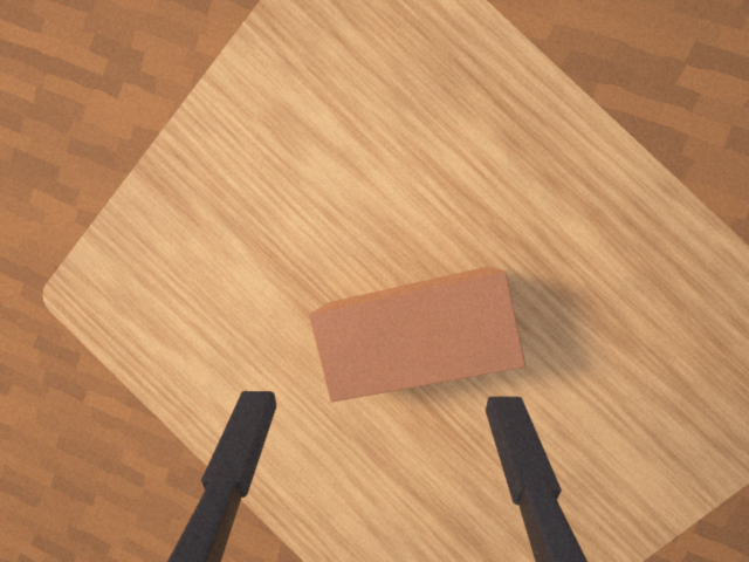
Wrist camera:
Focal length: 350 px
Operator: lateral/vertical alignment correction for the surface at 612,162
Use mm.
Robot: 152 millimetres to the right, 36 millimetres up
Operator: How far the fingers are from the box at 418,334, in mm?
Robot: ~110 millimetres
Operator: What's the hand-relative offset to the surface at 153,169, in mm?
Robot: 179 millimetres to the left, 23 millimetres up, 203 millimetres forward
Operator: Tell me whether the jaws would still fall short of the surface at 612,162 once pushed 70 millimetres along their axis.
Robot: yes
